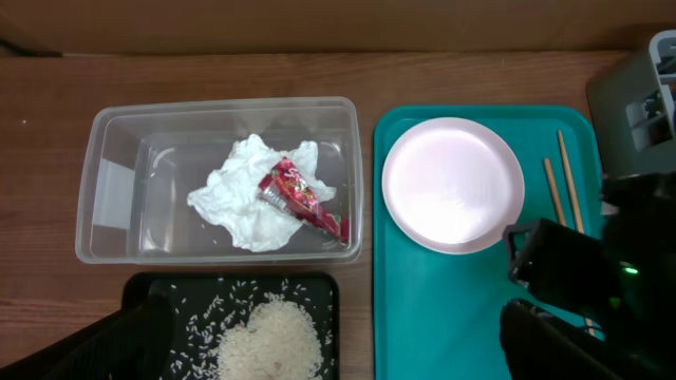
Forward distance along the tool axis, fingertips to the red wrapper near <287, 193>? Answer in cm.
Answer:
31.1 centimeters
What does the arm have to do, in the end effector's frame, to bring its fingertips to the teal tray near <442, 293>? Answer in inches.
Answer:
right: 5.2 inches / down: 9.6 inches / forward: 10.6 inches
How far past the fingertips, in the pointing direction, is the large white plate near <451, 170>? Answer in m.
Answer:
0.371 meters
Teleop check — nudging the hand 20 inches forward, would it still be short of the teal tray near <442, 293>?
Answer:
no
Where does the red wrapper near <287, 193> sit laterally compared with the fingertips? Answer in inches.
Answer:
left: 2.5 inches
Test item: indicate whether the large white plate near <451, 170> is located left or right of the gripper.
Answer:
right
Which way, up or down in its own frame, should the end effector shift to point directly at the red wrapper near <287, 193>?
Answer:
down
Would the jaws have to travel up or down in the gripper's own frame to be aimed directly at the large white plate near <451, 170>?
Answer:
down
